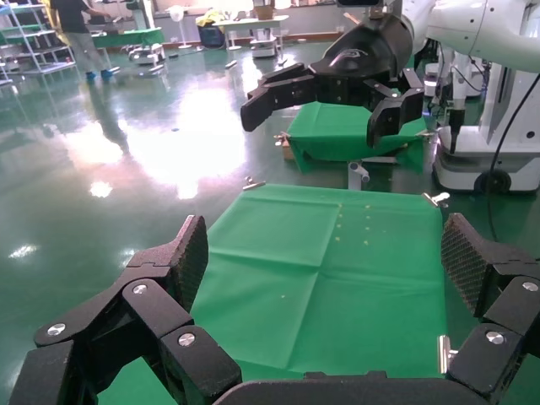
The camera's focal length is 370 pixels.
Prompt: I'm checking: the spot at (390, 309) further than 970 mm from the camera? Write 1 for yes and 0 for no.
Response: 0

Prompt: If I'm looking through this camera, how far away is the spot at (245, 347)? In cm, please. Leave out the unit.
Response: 66.8

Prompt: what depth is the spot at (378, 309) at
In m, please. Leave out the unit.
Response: 0.729

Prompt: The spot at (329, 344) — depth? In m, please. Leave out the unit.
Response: 0.663

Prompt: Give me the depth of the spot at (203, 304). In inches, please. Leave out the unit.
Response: 30.1

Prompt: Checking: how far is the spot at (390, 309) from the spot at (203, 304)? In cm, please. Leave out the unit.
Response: 38.2

